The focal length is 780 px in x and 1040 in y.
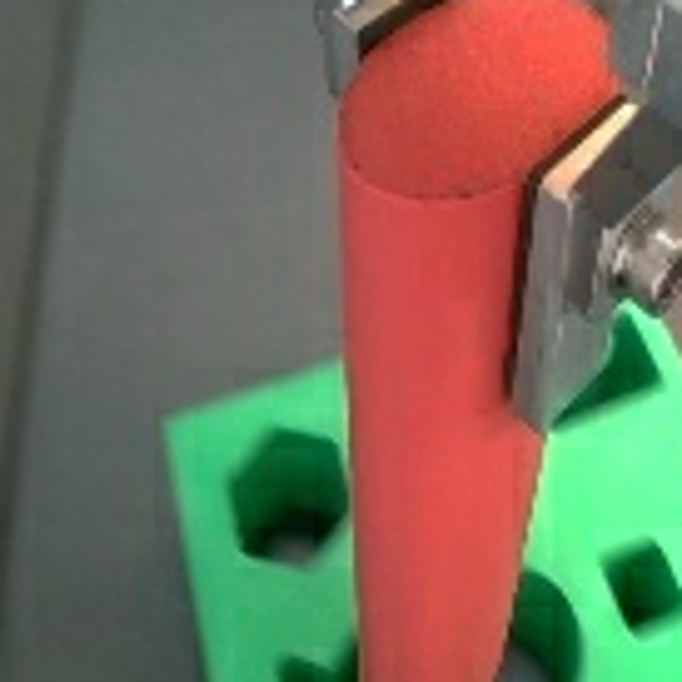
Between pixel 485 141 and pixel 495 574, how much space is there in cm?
8.6

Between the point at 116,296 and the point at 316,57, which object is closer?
the point at 116,296

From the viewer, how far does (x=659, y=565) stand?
0.30 meters

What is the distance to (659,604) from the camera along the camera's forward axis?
309mm

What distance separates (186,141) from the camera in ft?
1.65

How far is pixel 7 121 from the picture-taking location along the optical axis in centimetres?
47.7

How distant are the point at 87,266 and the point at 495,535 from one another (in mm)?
340

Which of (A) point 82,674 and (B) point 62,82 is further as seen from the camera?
(B) point 62,82

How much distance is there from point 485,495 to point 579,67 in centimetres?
6.6

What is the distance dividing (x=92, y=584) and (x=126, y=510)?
0.03 m

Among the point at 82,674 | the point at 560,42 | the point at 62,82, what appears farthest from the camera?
the point at 62,82

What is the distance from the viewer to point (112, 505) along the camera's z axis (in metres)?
0.38

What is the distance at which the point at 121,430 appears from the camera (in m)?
0.40

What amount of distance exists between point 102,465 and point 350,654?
0.531 ft

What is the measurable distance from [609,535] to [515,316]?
0.647 ft

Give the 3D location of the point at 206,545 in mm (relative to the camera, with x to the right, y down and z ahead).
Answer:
(-53, 61, 311)

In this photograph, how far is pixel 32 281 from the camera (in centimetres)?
44.6

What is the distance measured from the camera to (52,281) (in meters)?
0.45

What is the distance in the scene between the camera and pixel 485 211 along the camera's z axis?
124 mm

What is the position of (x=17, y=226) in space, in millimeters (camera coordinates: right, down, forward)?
(-175, -45, 451)

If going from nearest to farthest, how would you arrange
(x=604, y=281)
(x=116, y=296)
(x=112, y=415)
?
1. (x=604, y=281)
2. (x=112, y=415)
3. (x=116, y=296)

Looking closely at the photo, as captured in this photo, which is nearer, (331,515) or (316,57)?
(331,515)

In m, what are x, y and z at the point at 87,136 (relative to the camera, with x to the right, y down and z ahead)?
(-0.154, -0.092, 0.507)
